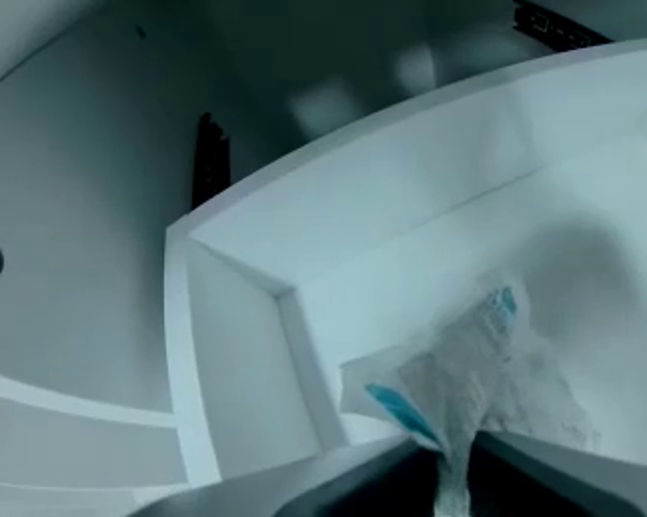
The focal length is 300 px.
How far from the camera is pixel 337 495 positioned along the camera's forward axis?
0.061 metres

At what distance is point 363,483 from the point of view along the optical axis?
6.5cm

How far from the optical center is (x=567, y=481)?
4.6cm

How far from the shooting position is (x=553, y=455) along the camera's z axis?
59mm
